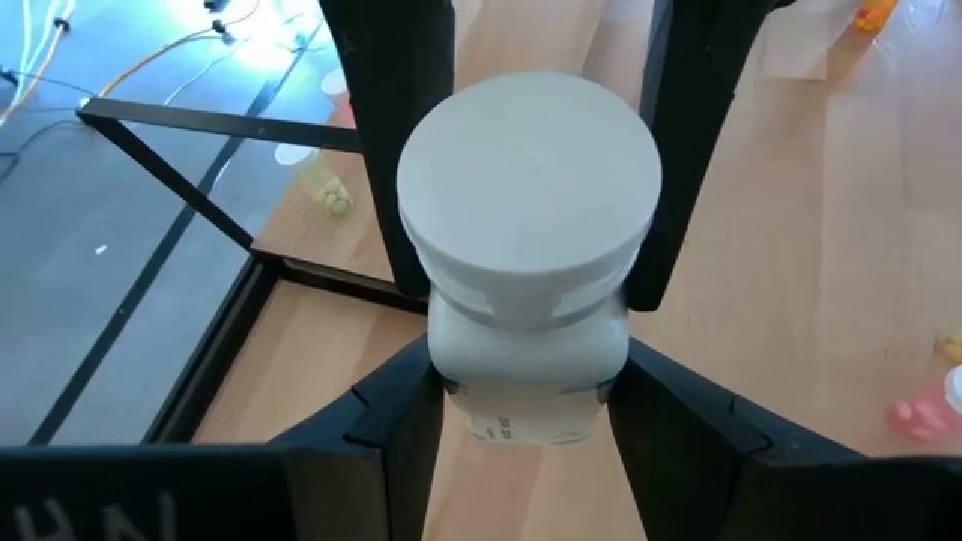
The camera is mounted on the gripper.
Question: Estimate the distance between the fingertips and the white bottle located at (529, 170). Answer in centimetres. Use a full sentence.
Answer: The Euclidean distance from the gripper fingertips to the white bottle located at (529, 170) is 5.5 centimetres.

